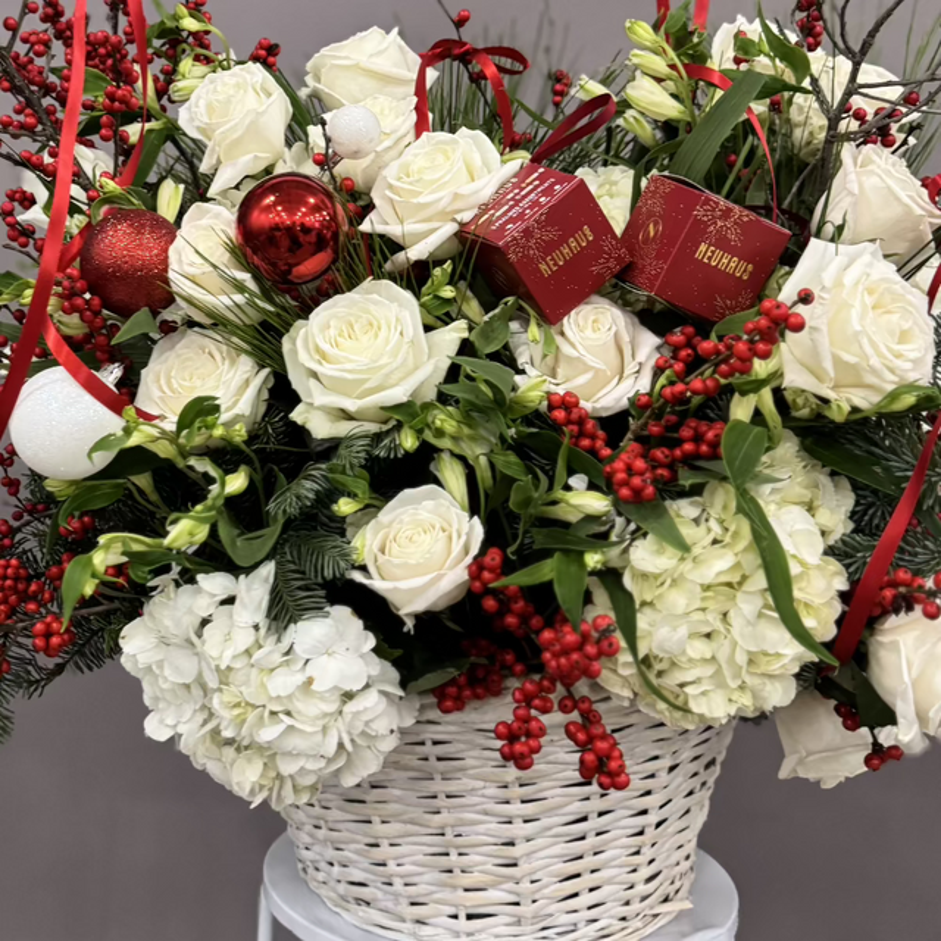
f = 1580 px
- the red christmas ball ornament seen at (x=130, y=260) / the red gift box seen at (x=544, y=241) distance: 223 millimetres
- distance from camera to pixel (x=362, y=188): 894 millimetres
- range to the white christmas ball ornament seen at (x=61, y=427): 800 millimetres
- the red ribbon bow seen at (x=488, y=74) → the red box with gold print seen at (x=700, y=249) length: 185 millimetres
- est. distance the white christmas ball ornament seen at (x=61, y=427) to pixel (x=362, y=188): 221 millimetres
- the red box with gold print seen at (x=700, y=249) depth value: 821 millimetres
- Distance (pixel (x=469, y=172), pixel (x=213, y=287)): 150 millimetres
